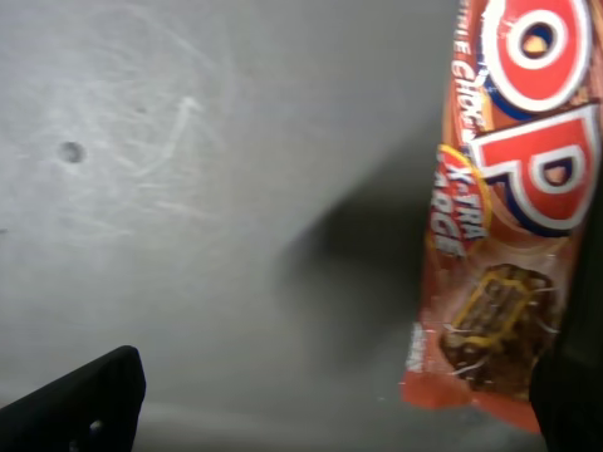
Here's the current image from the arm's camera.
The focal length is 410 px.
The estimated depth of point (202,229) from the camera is 5.5 inches.
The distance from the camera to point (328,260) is 5.4 inches.
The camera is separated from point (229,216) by 5.4 inches.
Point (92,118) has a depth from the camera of 5.2 inches.
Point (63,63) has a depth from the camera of 5.0 inches.
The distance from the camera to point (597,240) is 4.9 inches.
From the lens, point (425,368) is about 5.3 inches away.
